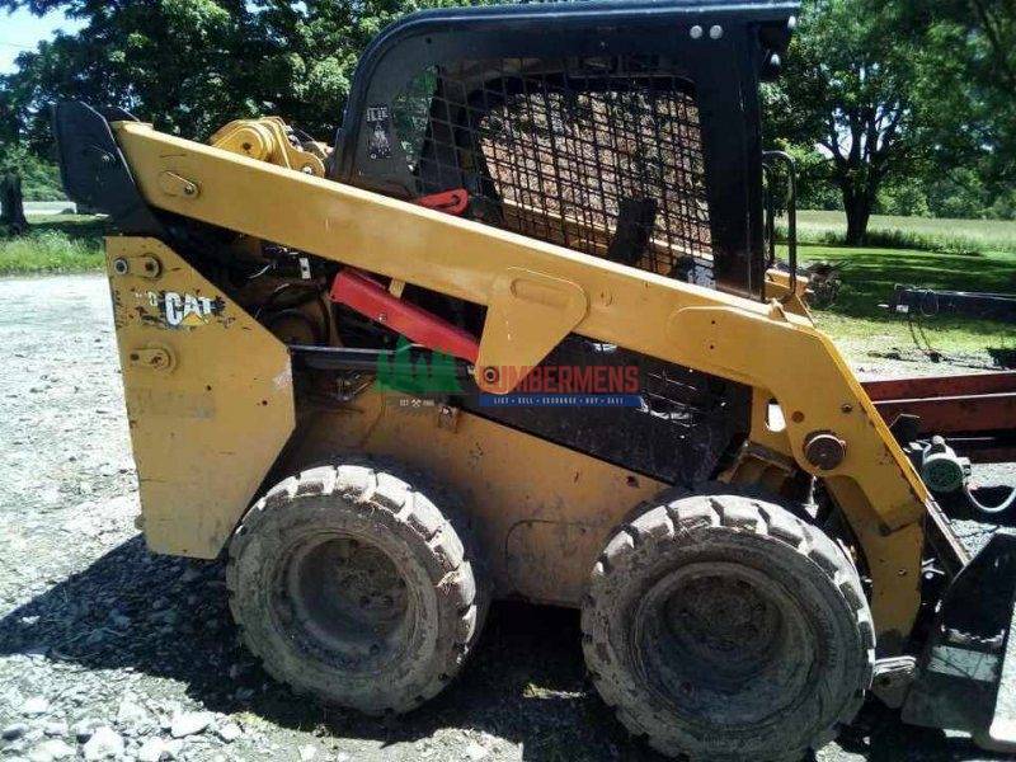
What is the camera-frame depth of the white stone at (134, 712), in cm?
293.8
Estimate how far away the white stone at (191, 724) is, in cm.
289.1
